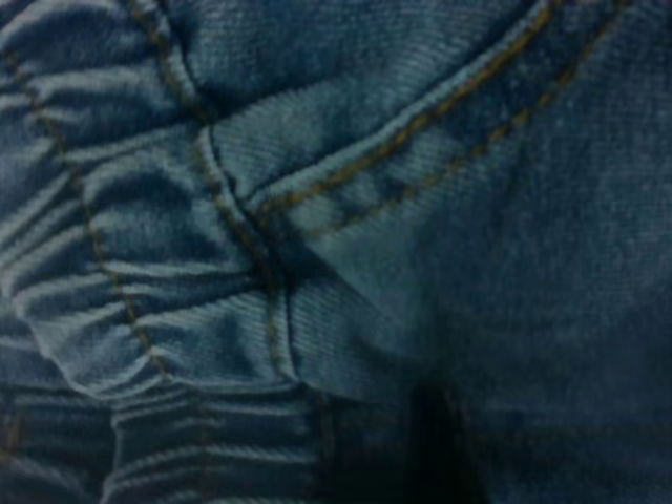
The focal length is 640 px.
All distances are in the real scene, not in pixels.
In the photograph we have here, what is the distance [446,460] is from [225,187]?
67 millimetres

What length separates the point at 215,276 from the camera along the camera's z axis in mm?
132

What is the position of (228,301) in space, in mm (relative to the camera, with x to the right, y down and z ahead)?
(-21, 9, 132)

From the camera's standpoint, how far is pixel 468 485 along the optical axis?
0.09 metres

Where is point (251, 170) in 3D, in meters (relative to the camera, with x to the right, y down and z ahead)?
(-0.016, -0.017, 0.126)

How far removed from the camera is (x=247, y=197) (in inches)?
5.01

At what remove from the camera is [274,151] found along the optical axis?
124 mm

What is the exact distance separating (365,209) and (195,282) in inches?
1.54

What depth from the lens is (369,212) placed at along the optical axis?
12.2 cm

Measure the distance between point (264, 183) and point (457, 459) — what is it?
63 millimetres

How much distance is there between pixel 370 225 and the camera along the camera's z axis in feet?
0.40

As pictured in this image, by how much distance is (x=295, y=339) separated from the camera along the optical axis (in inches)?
5.11

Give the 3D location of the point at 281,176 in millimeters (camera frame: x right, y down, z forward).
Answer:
(-10, -16, 125)

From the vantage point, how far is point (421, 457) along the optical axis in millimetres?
97

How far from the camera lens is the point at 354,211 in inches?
4.83
